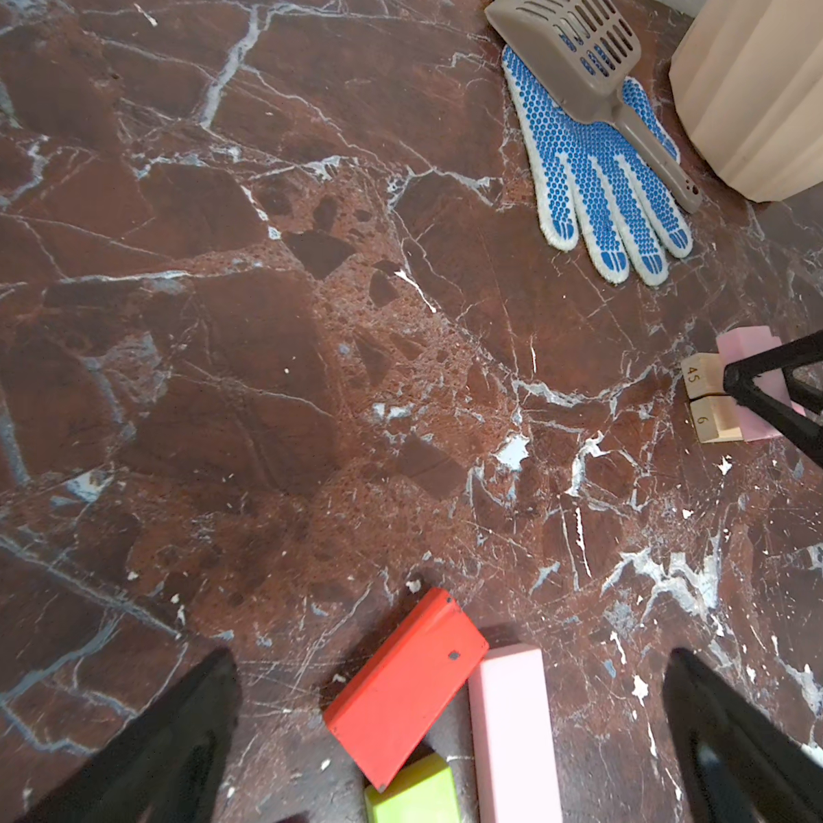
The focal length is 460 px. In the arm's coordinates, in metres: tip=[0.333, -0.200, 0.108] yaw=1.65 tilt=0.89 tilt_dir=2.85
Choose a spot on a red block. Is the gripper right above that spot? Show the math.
Red block: pixel (392, 701)
Going straight down, the gripper lands at: (343, 634)
Gap right in the image ≈ 0.016 m
Gap up in the image ≈ -0.020 m
Image right, in the arm's axes = (cos(yaw), sin(yaw)) = (cos(1.65), sin(1.65)) = (-0.079, 0.997)
Image up, in the arm's axes = (-sin(yaw), cos(yaw)) = (-0.997, -0.079)
Move = gap right × image right + gap up × image up = 0.016 × (-0.079, 0.997) + (-0.020) × (-0.997, -0.079) = (0.019, 0.018) m
New position = tip + move = (0.333, -0.200) + (0.019, 0.018) = (0.352, -0.182) m
Distance to move = √(0.019² + 0.018²) = 0.026 m
Lined up (within 0.02 m)? 0.026 ≥ 0.02, so no
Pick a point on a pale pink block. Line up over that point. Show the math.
Pale pink block: pixel (506, 684)
Going straight down, the gripper lands at: (343, 634)
Gap right in the image ≈ 0.063 m
Gap up in the image ≈ -0.018 m
Image right, in the arm's axes = (cos(yaw), sin(yaw)) = (cos(1.65), sin(1.65)) = (-0.079, 0.997)
Image up, in the arm's axes = (-sin(yaw), cos(yaw)) = (-0.997, -0.079)
Move = gap right × image right + gap up × image up = 0.063 × (-0.079, 0.997) + (-0.018) × (-0.997, -0.079) = (0.013, 0.064) m
New position = tip + move = (0.333, -0.200) + (0.013, 0.064) = (0.346, -0.136) m
Distance to move = √(0.013² + 0.064²) = 0.065 m
Already lined up (within 0.02 m)? 0.065 ≥ 0.02, so no
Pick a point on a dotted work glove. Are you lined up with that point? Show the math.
Dotted work glove: pixel (598, 184)
Going straight down, the gripper lands at: (343, 634)
Gap right in the image ≈ 0.146 m
Gap up in the image ≈ 0.248 m
Image right, in the arm's axes = (cos(yaw), sin(yaw)) = (cos(1.65), sin(1.65)) = (-0.079, 0.997)
Image up, in the arm's axes = (-sin(yaw), cos(yaw)) = (-0.997, -0.079)
Move = gap right × image right + gap up × image up = 0.146 × (-0.079, 0.997) + 0.248 × (-0.997, -0.079) = (-0.259, 0.126) m
New position = tip + move = (0.333, -0.200) + (-0.259, 0.126) = (0.074, -0.074) m
Distance to move = √((-0.259)² + 0.126²) = 0.288 m
Lined up (within 0.02 m)? 0.288 ≥ 0.02, so no
